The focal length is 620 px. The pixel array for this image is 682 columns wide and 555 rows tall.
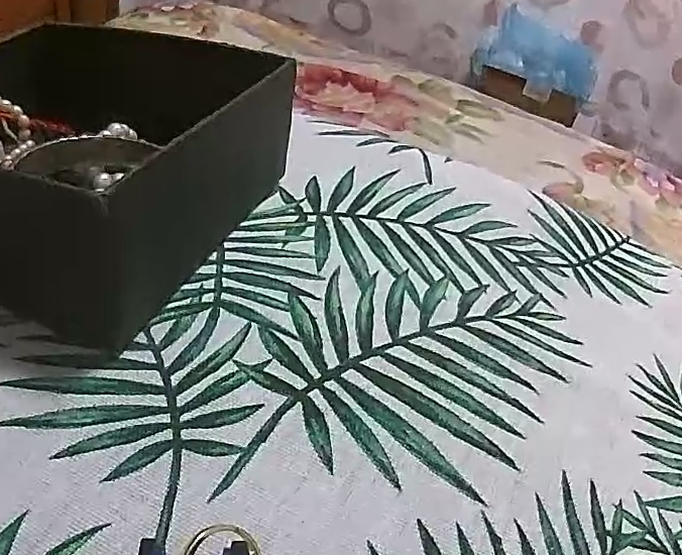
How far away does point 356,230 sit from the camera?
0.249 meters

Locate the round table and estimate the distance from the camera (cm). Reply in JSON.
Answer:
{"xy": [500, 435], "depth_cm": 17.9}

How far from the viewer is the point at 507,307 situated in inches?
9.10

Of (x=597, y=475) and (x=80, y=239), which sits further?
(x=597, y=475)

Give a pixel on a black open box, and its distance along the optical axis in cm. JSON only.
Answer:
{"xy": [87, 213], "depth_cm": 14.2}

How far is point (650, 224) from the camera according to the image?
1034 mm

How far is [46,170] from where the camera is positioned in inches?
8.23

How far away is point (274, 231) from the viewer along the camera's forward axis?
239mm

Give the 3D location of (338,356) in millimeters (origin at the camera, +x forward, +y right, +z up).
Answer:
(191, -1, -24)

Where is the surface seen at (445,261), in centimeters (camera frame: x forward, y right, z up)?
(24.4, 4.1, 0.7)

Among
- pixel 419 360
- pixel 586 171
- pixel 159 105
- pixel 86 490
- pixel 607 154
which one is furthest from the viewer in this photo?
pixel 607 154

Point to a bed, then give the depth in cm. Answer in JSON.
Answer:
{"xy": [450, 102], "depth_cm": 122.6}

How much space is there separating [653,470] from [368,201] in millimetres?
157

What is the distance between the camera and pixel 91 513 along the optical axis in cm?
13.2

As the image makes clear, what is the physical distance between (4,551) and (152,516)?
38 mm

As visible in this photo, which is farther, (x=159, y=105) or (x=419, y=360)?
(x=159, y=105)

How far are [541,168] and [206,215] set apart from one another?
992mm

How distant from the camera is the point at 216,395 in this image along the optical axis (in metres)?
0.170

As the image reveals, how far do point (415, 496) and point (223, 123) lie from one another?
0.124m

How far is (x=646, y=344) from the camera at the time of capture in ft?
0.773
